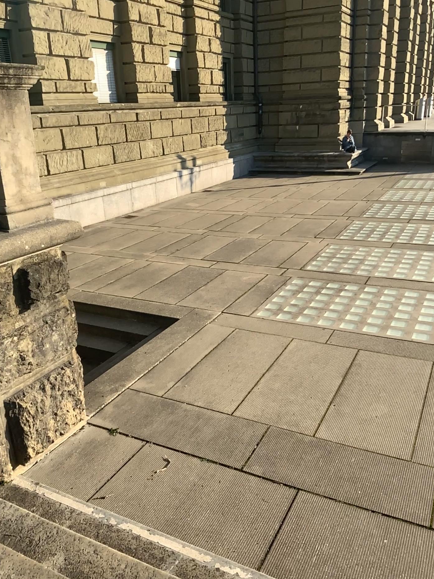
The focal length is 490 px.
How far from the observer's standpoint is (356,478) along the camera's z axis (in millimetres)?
3528

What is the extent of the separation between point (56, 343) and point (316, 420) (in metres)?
2.21

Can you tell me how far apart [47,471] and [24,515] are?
2.23ft

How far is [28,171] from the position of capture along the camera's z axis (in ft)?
11.4

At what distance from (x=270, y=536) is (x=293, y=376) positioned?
6.30 ft

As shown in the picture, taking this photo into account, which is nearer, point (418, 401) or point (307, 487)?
point (307, 487)

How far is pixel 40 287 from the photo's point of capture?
3569 mm

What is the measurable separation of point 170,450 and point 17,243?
195 cm

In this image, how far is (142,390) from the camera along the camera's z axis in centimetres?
482

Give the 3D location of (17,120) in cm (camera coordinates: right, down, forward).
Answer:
(-134, -114, 331)

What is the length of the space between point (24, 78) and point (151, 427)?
2.84 metres

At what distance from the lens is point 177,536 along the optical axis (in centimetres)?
310

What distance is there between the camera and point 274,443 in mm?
3924

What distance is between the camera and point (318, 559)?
2910 millimetres

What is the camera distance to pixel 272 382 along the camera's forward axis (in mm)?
4732

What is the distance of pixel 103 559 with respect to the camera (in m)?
2.64

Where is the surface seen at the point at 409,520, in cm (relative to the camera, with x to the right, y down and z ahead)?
(122, 146, 314)

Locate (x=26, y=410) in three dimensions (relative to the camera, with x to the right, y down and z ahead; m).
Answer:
(-1.40, 0.89, 3.64)

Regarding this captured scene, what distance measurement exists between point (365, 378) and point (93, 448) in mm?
2547
